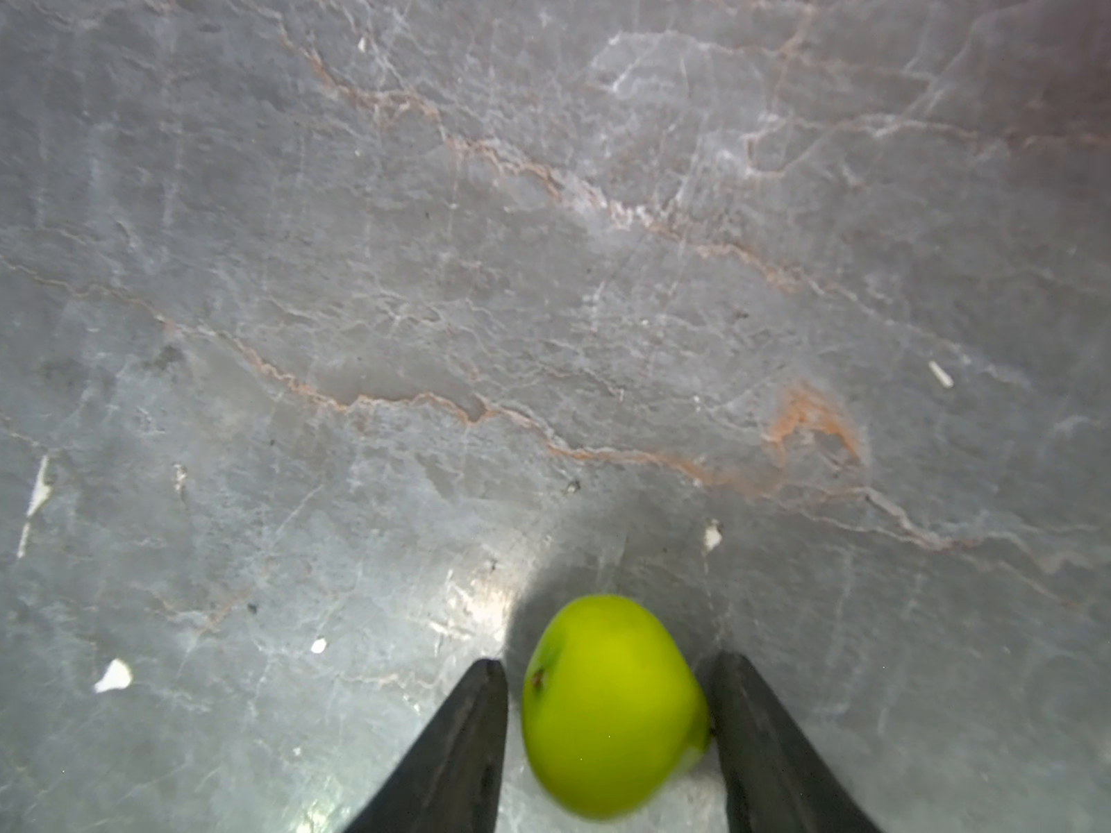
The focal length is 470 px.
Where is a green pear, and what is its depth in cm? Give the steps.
Position in the image: (614, 724)
Endpoints: (530, 762), (677, 647)
Span in pixels = √((677 − 530)² + (762 − 647)²) = 187 px
Actual span ≈ 3.1 cm
Depth = focal length × actual span ÷ span in pixels = 470 × 3.1 ÷ 187 = 7.8 cm
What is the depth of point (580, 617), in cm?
8.6
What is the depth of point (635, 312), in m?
0.10
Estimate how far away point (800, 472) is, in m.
0.09
